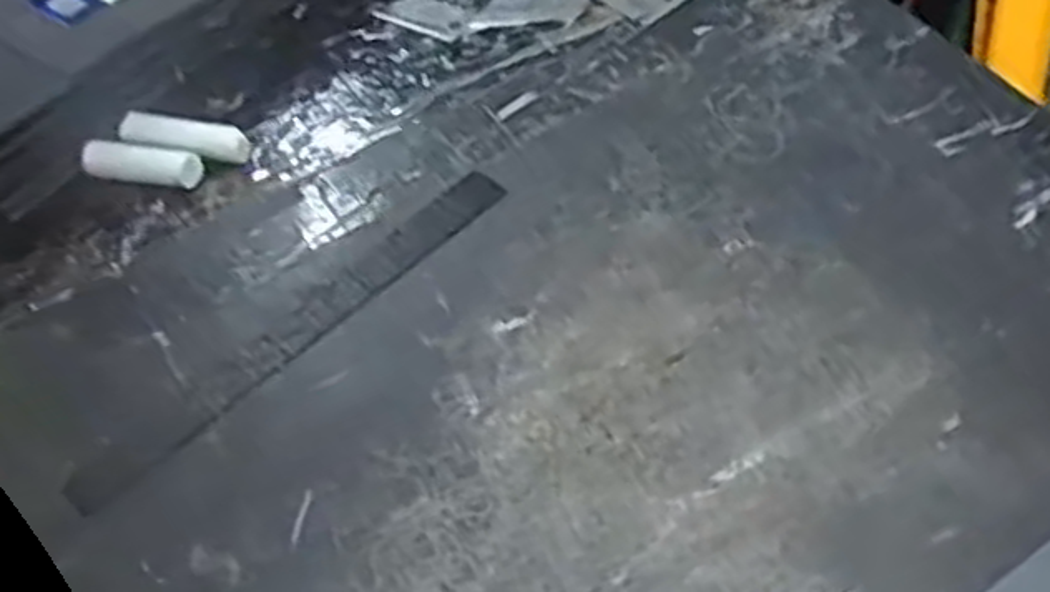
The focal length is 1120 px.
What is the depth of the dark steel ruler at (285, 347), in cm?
30.8
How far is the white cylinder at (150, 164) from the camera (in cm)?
37.8
